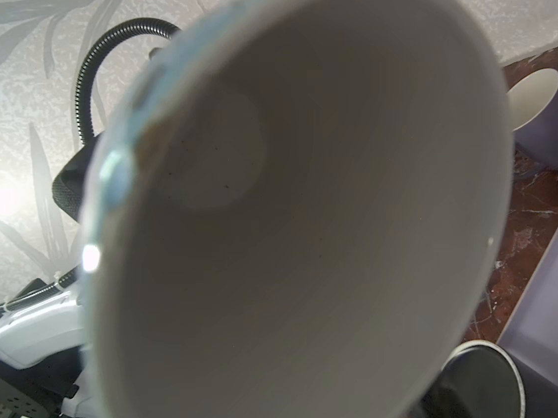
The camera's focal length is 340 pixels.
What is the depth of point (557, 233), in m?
0.351
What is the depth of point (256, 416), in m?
0.073
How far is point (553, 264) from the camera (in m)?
0.348
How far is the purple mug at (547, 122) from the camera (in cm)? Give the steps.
Physical span ≈ 11.5 cm
Edge pixels: (541, 69), (553, 169)
Span in pixels = √((553 - 541)² + (169 - 69)²) = 101 px
Depth = focal length × physical span / span in pixels = 340 × 11.5 / 101 = 38.7 cm
